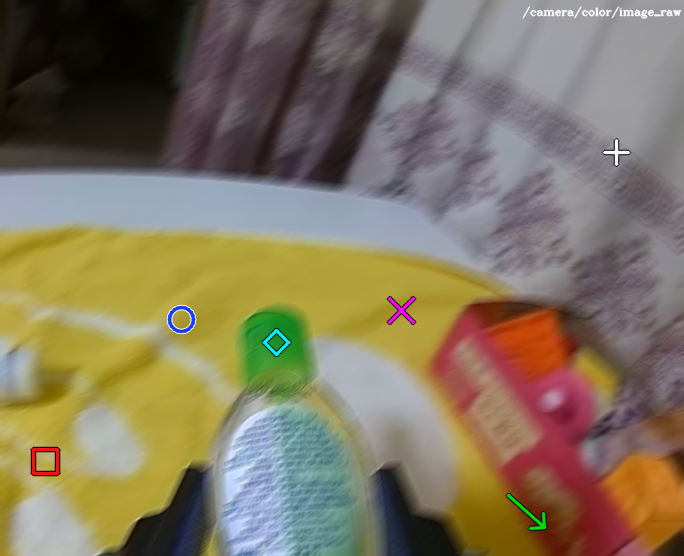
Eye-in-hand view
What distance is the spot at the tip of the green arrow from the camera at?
Roughly 22.6 cm.
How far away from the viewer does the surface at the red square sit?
Its depth is about 16.9 cm.
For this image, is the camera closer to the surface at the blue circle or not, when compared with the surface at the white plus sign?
Yes.
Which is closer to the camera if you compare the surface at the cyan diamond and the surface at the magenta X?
Pretty sure it's the surface at the cyan diamond.
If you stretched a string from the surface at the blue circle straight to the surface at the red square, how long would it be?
13.8 cm or so.
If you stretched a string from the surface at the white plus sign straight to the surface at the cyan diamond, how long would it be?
Straight line: 46.5 cm.
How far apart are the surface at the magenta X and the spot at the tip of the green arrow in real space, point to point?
approx 21.8 cm
